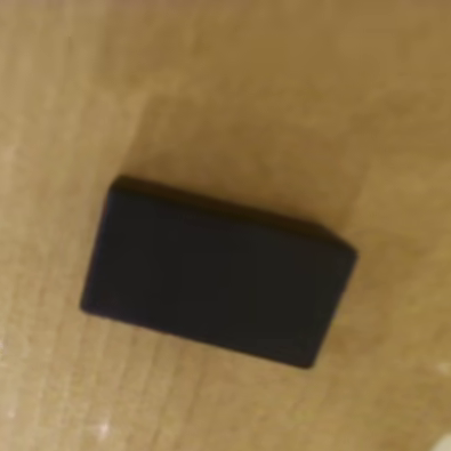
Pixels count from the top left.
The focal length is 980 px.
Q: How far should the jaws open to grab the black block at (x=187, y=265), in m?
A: around 0.020 m
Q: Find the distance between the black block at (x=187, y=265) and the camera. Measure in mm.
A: around 136 mm
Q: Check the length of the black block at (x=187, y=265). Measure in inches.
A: around 1.4 in
